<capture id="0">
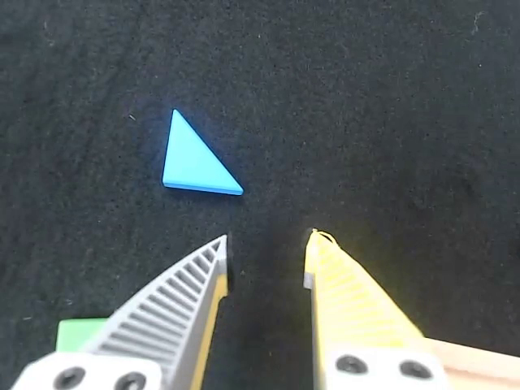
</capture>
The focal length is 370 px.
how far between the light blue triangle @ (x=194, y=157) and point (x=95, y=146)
It comes to 1.8 inches.
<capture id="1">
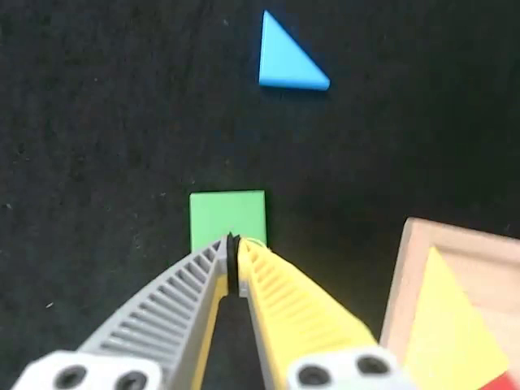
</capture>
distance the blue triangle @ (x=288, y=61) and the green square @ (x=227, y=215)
My estimate is 3.1 inches.
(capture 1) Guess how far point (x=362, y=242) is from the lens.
Looks like 7.1 inches.
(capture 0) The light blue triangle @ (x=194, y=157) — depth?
About 6.2 inches.
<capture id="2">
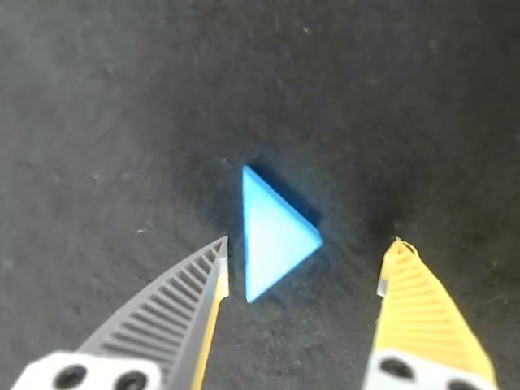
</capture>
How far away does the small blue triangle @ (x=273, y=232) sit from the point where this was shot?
4.2 inches from the camera.
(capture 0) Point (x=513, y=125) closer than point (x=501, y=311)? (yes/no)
no
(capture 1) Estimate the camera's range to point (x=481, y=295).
The depth is 7.0 inches.
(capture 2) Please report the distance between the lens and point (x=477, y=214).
About 4.5 inches from the camera.
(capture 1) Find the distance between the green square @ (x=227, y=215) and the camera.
It's about 6.8 inches away.
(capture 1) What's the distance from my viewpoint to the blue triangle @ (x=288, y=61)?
The depth is 6.9 inches.
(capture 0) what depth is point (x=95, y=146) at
Approximately 6.4 inches.
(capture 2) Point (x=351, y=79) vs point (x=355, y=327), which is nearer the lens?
It's point (x=351, y=79).
